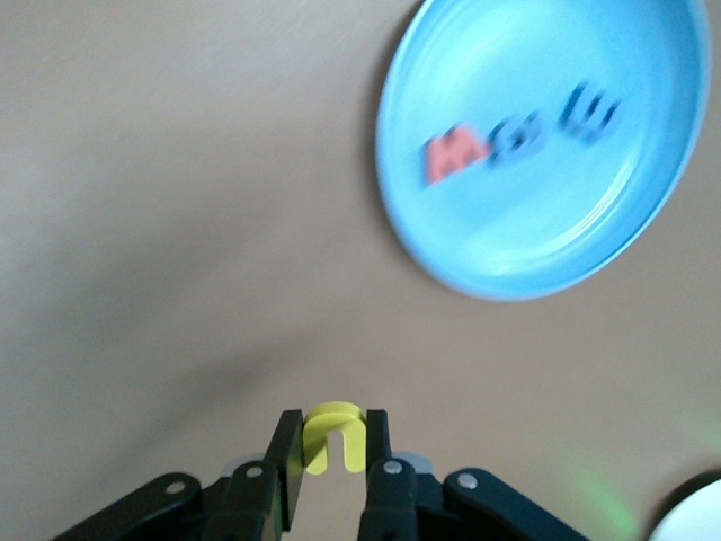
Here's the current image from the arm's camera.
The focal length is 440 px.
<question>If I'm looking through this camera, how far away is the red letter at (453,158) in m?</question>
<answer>0.241 m</answer>
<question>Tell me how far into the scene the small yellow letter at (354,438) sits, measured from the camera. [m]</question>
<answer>0.147 m</answer>
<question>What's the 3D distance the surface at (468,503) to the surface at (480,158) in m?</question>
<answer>0.190 m</answer>
